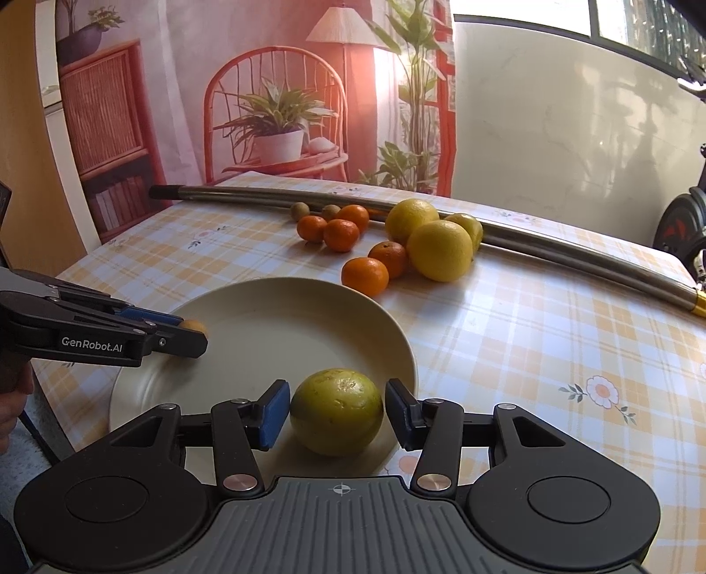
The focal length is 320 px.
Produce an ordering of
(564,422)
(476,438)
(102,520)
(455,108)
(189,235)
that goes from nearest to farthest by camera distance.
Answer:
(102,520), (476,438), (564,422), (189,235), (455,108)

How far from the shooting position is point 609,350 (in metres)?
0.205

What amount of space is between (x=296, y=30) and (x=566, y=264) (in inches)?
32.80

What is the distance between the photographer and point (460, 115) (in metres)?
1.071

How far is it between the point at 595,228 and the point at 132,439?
5.248 ft

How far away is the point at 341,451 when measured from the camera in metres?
0.133

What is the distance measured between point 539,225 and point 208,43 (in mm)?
799

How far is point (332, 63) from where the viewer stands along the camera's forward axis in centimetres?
73.0

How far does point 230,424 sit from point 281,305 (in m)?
0.187

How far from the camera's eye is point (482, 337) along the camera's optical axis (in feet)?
0.772

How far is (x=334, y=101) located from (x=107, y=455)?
97.1cm

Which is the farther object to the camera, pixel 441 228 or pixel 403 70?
pixel 403 70

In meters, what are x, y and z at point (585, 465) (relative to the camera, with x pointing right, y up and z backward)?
(0.055, -0.035, -0.052)

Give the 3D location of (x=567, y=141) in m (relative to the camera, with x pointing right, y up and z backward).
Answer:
(0.924, 0.672, -0.961)

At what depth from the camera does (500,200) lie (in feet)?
4.099

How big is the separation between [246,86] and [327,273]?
0.657 meters

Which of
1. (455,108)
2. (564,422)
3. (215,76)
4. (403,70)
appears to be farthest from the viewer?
(455,108)

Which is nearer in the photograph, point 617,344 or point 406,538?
point 406,538

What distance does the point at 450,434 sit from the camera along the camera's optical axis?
0.249 ft

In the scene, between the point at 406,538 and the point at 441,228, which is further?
the point at 441,228

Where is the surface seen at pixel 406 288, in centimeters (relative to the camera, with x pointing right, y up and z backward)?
(6.2, 1.9, -29.4)

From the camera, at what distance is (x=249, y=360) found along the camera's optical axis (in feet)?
0.759

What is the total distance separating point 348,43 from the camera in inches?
28.04
